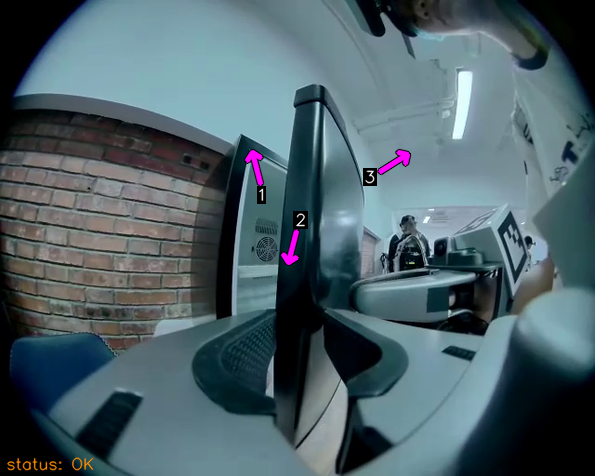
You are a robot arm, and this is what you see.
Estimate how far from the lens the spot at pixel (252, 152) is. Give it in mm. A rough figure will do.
198mm

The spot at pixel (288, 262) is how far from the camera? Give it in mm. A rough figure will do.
95mm

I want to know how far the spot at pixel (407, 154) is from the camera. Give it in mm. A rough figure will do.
2147mm

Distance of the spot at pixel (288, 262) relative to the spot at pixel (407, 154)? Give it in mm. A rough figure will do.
3456mm

